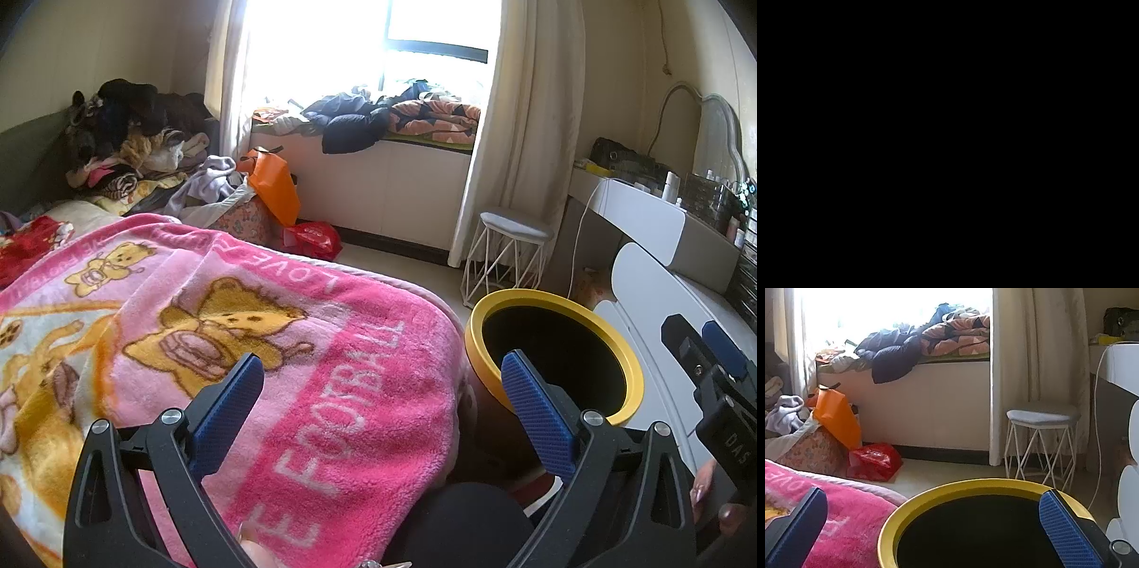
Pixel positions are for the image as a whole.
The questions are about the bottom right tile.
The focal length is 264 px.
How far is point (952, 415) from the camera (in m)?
1.605
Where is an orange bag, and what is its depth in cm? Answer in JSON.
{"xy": [836, 418], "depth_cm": 157.3}
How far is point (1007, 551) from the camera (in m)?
0.396
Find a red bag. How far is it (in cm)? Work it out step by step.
Pixel: (874, 459)
Edge pixels: (848, 460), (902, 463)
Size in the image = √((902 - 848)² + (463 - 460)²) = 54 px
Real size ≈ 34.8 cm
Depth = focal length · real size / size in the image = 264 · 34.8 / 54 = 170.1 cm
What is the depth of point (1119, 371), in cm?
69.7
